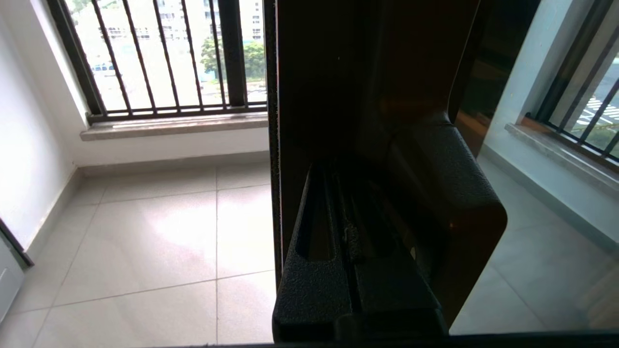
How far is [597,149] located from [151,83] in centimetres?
234.2

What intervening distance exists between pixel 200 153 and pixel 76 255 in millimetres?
724

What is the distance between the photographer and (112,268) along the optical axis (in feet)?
4.092

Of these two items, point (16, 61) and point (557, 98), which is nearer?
point (16, 61)

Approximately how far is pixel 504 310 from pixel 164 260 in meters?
1.360

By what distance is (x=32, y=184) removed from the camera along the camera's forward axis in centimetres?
128.5

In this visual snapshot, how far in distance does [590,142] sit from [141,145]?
2.300 m

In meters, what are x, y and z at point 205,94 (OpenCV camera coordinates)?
(-0.605, -0.464, 1.790)

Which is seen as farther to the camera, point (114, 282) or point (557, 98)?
point (557, 98)

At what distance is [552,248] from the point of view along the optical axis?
4.485ft

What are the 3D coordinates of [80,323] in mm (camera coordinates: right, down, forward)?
(-807, 525, 1071)

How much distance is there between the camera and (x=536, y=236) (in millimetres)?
1413

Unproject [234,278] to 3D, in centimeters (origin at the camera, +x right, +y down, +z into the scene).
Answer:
(-30.7, 42.3, 125.5)

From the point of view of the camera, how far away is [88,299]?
3.736 ft

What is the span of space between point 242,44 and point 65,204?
1.198 meters

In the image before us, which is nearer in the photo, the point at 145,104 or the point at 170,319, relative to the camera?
the point at 170,319

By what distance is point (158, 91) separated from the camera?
5.634ft

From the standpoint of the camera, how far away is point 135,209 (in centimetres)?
149.3

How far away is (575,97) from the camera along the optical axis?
5.334ft

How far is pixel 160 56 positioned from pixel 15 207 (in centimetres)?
94.9

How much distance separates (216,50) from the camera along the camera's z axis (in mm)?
1685
